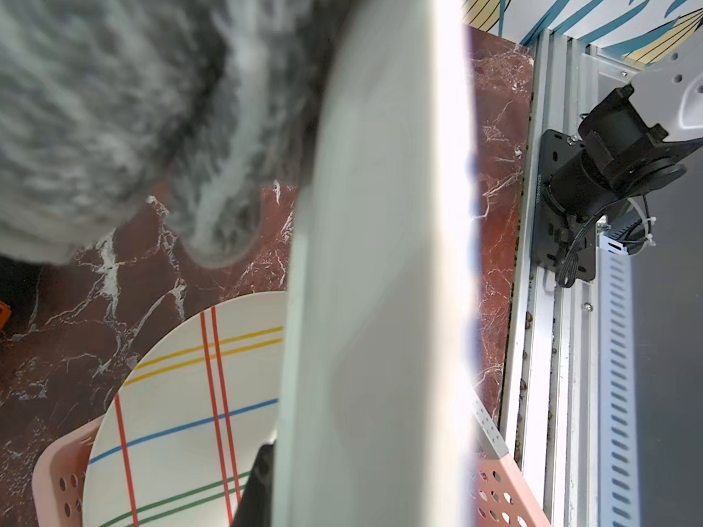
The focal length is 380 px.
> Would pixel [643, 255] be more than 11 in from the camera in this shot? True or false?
true
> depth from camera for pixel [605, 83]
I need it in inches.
25.4 in.
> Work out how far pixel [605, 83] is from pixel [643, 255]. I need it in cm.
About 28.1 cm.
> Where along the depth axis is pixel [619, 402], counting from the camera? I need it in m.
0.444 m or so.
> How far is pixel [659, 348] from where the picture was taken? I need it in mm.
480 mm from the camera.
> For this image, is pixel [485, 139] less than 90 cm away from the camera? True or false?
true
